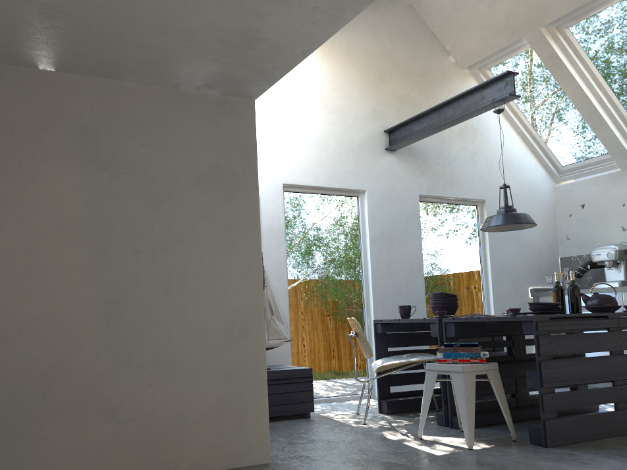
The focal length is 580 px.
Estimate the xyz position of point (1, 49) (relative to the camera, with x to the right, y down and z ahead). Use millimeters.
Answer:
(-1461, -882, 2623)

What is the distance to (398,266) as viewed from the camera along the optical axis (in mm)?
6214

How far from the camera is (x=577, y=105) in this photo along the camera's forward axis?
22.0ft

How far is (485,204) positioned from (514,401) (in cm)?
296

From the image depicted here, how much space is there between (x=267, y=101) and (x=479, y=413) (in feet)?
11.0

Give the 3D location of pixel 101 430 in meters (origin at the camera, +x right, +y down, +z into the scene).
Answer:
(-1.07, 0.99, 2.73)

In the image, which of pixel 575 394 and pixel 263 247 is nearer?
pixel 575 394

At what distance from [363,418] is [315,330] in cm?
121

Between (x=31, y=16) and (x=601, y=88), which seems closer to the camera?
(x=31, y=16)

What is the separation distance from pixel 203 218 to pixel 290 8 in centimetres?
121

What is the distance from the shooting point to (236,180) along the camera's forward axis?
3.35 m

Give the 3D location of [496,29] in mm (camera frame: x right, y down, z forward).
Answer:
(1905, -2135, 6555)

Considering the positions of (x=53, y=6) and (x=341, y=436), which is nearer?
(x=53, y=6)

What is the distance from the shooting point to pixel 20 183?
8.91 ft

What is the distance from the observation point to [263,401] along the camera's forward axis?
3229mm

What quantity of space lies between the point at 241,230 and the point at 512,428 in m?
2.13

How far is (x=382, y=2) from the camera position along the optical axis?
6.64m

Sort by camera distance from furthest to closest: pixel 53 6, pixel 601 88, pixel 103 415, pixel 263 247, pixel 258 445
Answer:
pixel 601 88 → pixel 263 247 → pixel 258 445 → pixel 103 415 → pixel 53 6

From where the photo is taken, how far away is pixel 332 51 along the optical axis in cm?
617

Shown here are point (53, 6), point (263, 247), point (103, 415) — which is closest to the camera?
point (53, 6)

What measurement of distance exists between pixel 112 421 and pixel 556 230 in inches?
249

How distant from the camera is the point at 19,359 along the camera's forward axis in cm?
258

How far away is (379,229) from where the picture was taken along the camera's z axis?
20.2ft
